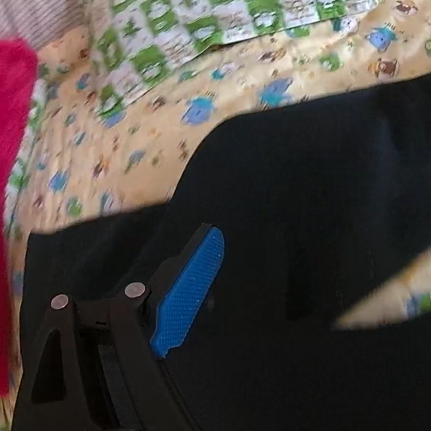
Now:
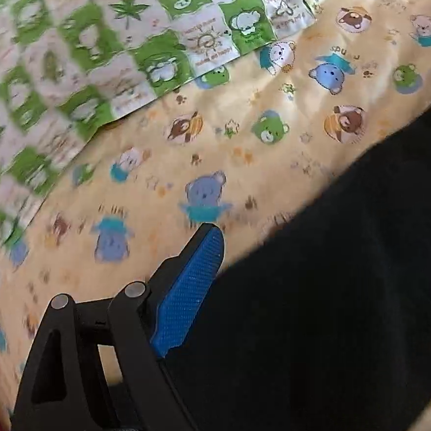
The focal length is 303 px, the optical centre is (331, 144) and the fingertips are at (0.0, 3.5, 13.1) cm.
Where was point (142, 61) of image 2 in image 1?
[252, 9]
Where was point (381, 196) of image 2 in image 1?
[396, 107]
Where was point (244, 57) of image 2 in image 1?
[322, 22]
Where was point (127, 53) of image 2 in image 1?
[243, 1]
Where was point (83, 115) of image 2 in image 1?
[202, 36]
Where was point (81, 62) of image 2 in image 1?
out of view
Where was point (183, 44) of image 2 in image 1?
[282, 4]
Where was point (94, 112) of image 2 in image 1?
[210, 35]
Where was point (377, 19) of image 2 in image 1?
[422, 10]
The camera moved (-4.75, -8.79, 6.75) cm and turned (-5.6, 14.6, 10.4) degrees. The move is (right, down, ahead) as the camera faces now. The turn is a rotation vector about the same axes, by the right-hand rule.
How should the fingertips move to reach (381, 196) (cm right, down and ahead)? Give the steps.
In image 1: (396, 107)
Lens distortion: small
Without the rotation = (396, 107) rotated by (5.6, -14.6, -10.4) degrees = (308, 73)
Parallax in y = 73 - 196 = -123 px
Pixels from centre = 73 - 144 = -71 px
Depth = (focal length * move down - pixels from centre * move ahead) / parallax = (303 * (-8.79) - (-71) * 6.75) / (-123) = (-2663.37 - (-479.25)) / (-123) = -2184.12 / (-123) = 17.8 cm
Right of the camera = (x - centre x) * depth / focal length = (381 - 331) * 17.8 / 303 = 2.9 cm
Down from the camera = (y - centre y) * depth / focal length = (196 - 144) * 17.8 / 303 = 3.1 cm
Offset = (right, down, depth) - fingertips = (2.9, 3.1, 17.8) - (0.0, 3.5, 13.1) = (2.9, -0.4, 4.7) cm
Between the fingers? no
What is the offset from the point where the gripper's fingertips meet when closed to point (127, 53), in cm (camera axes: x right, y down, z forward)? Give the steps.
In image 1: (243, 1)
Lens distortion: too large to triangulate
Depth by eye: about 16.6 cm
Right of the camera: about -13.9 cm
Down from the camera: about -6.2 cm
Offset = (right, down, depth) - fingertips = (-13.9, -6.2, 16.6) - (0.0, 3.5, 13.1) = (-13.9, -9.7, 3.5) cm
Between the fingers? no
